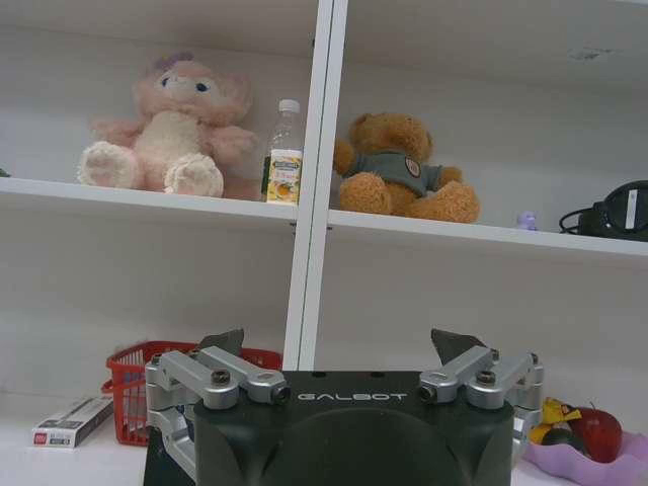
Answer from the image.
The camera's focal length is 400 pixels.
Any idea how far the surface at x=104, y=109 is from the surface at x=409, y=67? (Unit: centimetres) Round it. 58 centimetres
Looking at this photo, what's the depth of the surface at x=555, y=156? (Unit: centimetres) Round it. 77 centimetres.
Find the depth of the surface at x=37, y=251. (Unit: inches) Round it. Approximately 28 inches.
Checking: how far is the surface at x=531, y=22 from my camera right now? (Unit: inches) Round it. I'd say 23 inches.
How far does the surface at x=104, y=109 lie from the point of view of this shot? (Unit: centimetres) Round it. Maybe 73 centimetres.
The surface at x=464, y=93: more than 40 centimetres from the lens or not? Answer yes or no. Yes.
